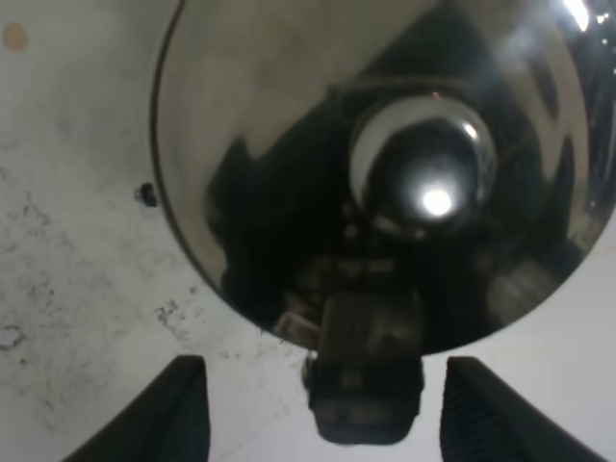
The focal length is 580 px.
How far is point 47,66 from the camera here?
170mm

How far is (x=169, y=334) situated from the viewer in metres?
0.197

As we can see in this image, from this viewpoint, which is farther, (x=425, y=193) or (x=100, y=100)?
(x=100, y=100)

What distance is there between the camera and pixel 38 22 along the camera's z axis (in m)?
0.166

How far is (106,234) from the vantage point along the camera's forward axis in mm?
185

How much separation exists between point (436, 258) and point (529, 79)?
2.9 cm

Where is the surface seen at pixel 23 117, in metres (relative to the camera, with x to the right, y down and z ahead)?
(-0.085, -0.034, 0.174)

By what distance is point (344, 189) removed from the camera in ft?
0.278

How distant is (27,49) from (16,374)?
107 millimetres

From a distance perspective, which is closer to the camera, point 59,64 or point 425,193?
point 425,193

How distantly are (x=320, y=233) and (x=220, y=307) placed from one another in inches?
4.47

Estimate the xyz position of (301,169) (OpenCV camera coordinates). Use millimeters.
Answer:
(-2, -9, 84)

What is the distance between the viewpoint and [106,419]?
20.6cm

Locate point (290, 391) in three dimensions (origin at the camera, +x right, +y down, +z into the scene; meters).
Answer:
(-0.008, 0.055, 0.204)

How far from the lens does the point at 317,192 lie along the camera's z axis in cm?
8.5

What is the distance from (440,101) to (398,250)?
0.024m

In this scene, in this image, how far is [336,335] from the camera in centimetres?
9.0

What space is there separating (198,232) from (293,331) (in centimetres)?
2.2

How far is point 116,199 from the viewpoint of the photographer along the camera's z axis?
182 mm

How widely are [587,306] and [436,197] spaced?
0.487 feet
